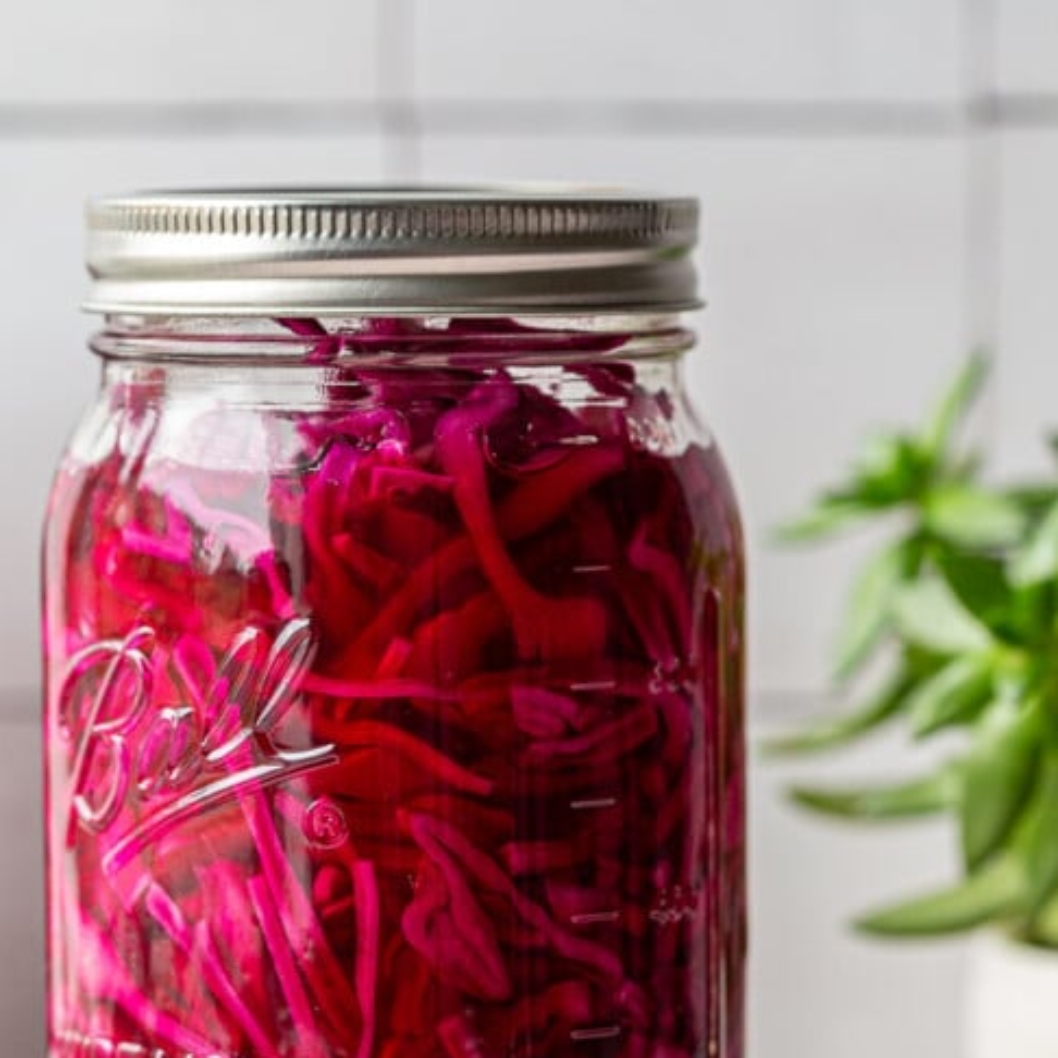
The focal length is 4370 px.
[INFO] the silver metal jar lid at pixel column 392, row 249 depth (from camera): 622 mm
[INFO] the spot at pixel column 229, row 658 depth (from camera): 633 mm
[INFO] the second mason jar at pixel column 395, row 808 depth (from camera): 625 mm
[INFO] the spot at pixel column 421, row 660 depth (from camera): 624 mm
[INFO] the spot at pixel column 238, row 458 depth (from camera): 633 mm
